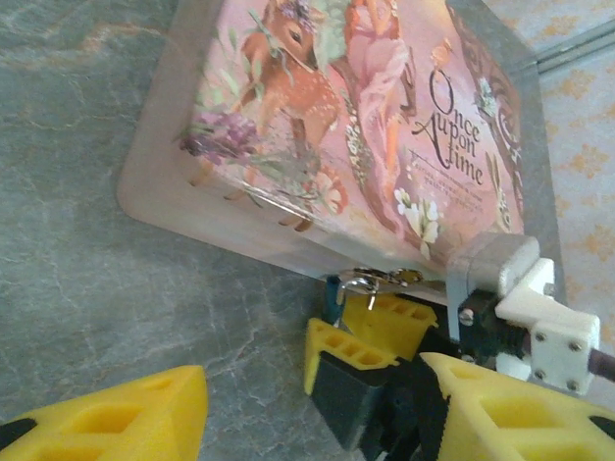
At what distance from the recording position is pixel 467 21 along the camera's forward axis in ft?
1.572

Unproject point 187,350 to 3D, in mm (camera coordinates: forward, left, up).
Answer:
(188, 59, -59)

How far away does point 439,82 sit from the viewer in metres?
0.221

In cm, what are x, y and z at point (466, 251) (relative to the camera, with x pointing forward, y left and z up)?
(16.1, -6.6, -0.9)

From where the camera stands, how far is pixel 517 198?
0.887 ft

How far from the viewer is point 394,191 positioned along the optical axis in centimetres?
17.7

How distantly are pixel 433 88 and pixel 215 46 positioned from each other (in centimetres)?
13.6

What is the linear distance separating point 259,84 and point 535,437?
0.397 feet

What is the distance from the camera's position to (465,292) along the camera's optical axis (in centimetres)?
15.2

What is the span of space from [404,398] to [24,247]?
0.170m

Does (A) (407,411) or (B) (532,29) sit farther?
(B) (532,29)

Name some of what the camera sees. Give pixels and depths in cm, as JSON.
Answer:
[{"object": "box", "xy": [318, 124], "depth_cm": 14.9}]

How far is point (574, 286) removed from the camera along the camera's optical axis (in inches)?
25.61

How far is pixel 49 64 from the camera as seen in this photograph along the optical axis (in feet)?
0.545

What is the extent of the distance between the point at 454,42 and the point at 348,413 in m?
0.225

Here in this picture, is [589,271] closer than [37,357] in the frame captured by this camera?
No

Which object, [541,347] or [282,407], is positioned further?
[282,407]

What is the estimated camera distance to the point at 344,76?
0.164 meters
